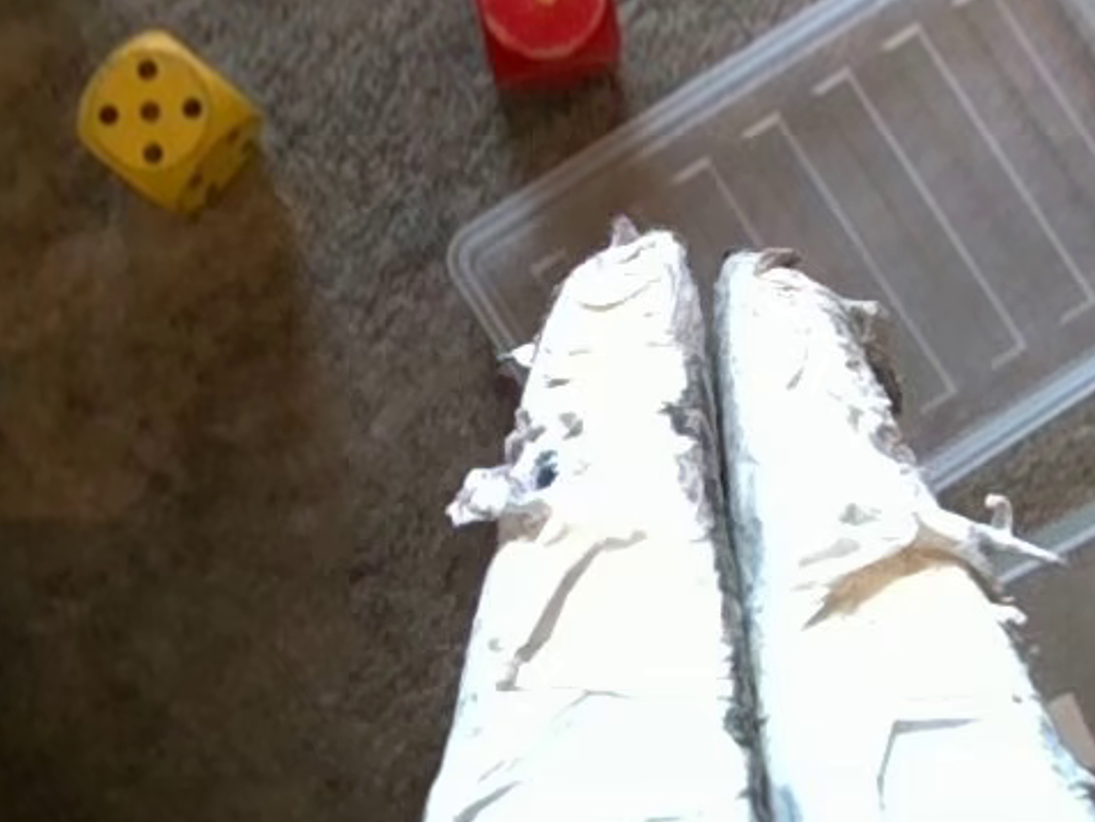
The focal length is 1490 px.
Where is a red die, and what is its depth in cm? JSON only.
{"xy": [545, 5], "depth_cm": 54.0}
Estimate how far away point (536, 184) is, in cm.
56.8
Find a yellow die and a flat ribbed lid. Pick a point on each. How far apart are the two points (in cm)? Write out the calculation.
Yellow die: at (166, 120), depth ≈ 53.8 cm
Flat ribbed lid: at (871, 168), depth ≈ 58.1 cm
Difference across the image ≈ 26.4 cm
Depth difference = 58.1 - 53.8 = 4.3 cm
Straight-line distance = √(difference across the image² + depth difference²) = √(26.4² + 4.3²) = 26.7 cm
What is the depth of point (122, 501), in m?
0.58
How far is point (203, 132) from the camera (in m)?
0.54
